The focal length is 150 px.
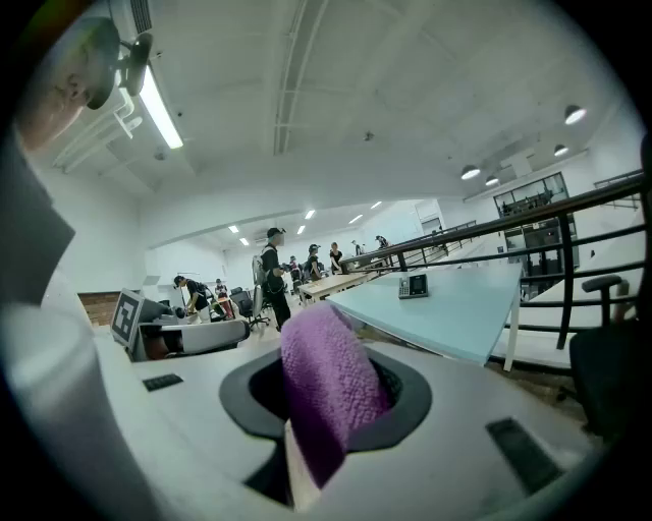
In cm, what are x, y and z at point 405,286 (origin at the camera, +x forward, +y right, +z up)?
(80.3, 44.2, -16.2)

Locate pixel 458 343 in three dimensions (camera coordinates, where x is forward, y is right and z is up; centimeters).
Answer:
(32.1, 37.1, -24.2)

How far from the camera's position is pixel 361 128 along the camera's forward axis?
8.494 feet

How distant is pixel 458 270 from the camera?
35.32 inches

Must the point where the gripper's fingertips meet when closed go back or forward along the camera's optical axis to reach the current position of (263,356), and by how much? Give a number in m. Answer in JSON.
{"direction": "back", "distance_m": 0.043}

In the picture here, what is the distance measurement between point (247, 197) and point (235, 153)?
971mm

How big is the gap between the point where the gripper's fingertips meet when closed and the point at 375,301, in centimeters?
88.7

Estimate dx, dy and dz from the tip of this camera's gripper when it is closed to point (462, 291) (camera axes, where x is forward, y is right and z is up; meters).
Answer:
(0.492, 0.661, -0.112)

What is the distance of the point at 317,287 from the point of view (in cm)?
217.2

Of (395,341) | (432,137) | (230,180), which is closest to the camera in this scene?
(395,341)

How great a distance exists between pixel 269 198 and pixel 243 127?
1328 millimetres

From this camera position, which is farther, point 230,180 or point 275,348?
point 230,180

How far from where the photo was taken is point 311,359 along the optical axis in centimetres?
6.4

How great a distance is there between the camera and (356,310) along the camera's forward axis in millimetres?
859

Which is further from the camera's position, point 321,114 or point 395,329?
point 321,114

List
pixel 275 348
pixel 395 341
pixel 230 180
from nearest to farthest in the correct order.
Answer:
pixel 275 348
pixel 395 341
pixel 230 180

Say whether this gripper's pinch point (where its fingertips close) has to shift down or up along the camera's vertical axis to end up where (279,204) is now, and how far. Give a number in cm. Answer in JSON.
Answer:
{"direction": "up", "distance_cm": 104.4}

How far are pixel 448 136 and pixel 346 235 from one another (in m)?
4.71

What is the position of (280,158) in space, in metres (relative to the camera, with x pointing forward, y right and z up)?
(2.715, -0.934, 2.002)

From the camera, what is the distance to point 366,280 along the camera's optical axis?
2.10m

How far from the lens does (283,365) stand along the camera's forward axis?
0.07 m

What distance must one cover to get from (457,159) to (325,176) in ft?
14.68

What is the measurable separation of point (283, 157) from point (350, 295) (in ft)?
9.80

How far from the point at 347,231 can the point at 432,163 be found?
151.92 inches

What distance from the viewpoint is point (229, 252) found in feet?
18.27

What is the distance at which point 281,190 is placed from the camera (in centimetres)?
271.0

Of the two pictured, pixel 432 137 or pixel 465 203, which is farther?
pixel 465 203
